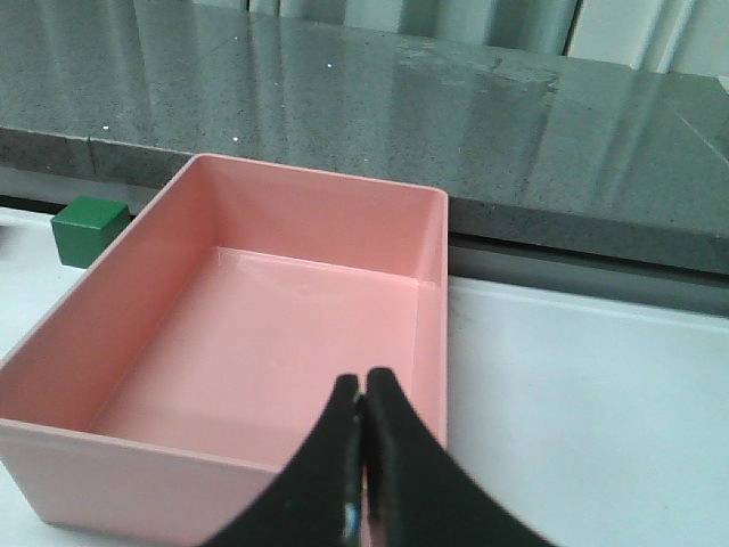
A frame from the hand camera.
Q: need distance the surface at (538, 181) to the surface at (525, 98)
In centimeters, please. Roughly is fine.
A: 28 cm.
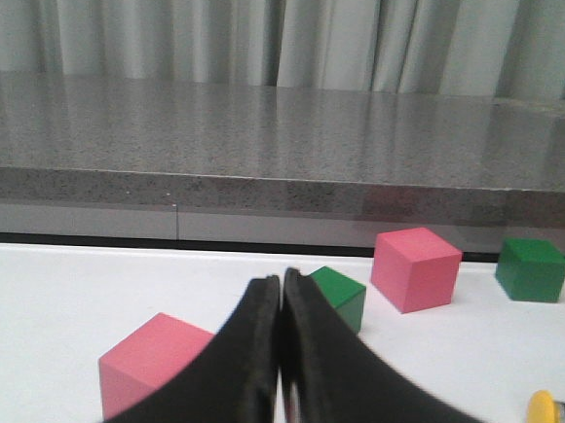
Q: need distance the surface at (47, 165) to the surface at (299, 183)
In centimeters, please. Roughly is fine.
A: 28 cm.
